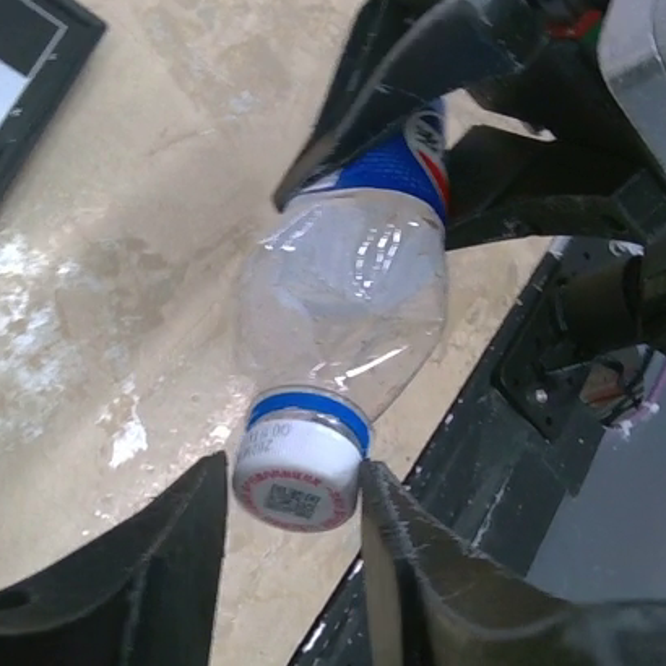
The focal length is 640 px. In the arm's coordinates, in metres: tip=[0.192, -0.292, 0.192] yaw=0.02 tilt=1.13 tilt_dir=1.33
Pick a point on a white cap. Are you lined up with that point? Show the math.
White cap: at (294, 478)
Spot straight below the gripper: (290, 467)
Gap right in the image ≈ -0.006 m
Gap up in the image ≈ -0.003 m
Image right, in the arm's axes = (cos(yaw), sin(yaw)) = (cos(0.02), sin(0.02)) = (1.000, 0.020)
Image up, in the arm's axes = (-sin(yaw), cos(yaw)) = (-0.020, 1.000)
Move = gap right × image right + gap up × image up = -0.006 × (1.000, 0.020) + (-0.003) × (-0.020, 1.000) = (-0.006, -0.003) m
Goal = tip + move = (0.192, -0.292) + (-0.006, -0.003) = (0.186, -0.295) m
Distance to move = √((-0.006)² + (-0.003)²) = 0.007 m
Lined up (within 0.02 m)? 0.007 < 0.02, so yes
